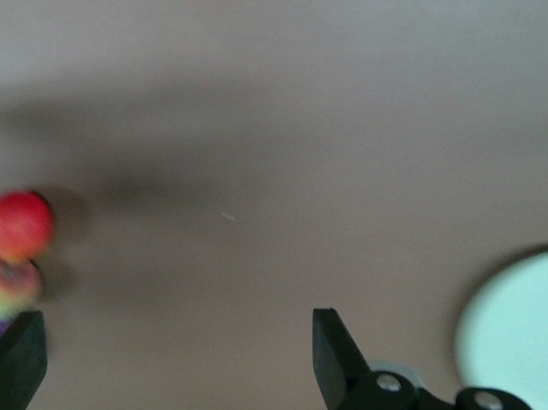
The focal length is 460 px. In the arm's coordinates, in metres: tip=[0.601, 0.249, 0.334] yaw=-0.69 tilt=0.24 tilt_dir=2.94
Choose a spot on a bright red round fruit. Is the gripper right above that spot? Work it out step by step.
Bright red round fruit: at (14, 227)
Where the gripper would land: (262, 139)
Offset right in the image ≈ -0.273 m
Offset up in the image ≈ -0.101 m
Image right, in the arm's axes = (cos(yaw), sin(yaw)) = (cos(-0.69), sin(-0.69)) = (0.771, -0.637)
Image up, in the arm's axes = (-sin(yaw), cos(yaw)) = (0.637, 0.771)
Move = offset right × image right + offset up × image up = -0.273 × (0.771, -0.637) + (-0.101) × (0.637, 0.771) = (-0.275, 0.096) m
Goal = tip + move = (0.601, 0.249) + (-0.275, 0.096) = (0.326, 0.345) m
Length of the move = √((-0.275)² + 0.096²) = 0.291 m
Lined up (within 0.02 m)? 0.291 ≥ 0.02, so no
